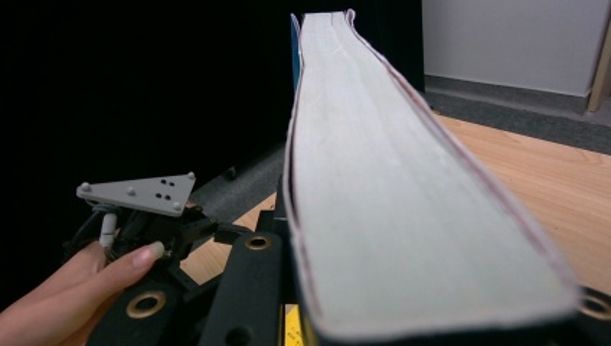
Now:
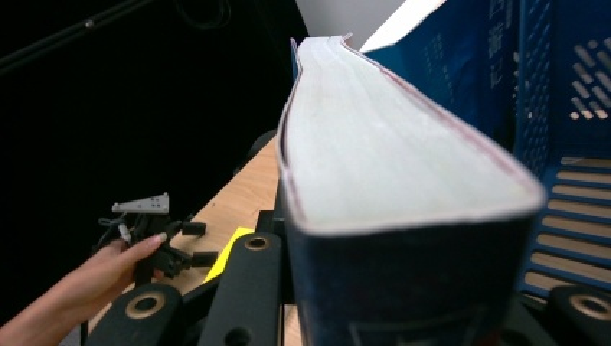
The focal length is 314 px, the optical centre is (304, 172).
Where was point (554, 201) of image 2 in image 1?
out of view
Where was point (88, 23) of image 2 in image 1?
out of view
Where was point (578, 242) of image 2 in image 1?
out of view
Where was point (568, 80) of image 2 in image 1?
out of view
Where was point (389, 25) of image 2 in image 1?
out of view
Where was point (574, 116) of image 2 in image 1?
out of view
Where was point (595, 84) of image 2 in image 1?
out of view
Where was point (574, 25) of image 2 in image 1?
out of view
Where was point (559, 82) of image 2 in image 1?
out of view
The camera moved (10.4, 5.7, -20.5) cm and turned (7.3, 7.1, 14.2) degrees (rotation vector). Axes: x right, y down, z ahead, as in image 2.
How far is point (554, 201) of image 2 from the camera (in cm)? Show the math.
In image 1: out of view, so can't triangulate
Estimated depth ≈ 32.9 cm
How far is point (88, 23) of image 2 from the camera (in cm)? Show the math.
In image 1: out of view, so can't triangulate
Estimated depth ≈ 112.2 cm
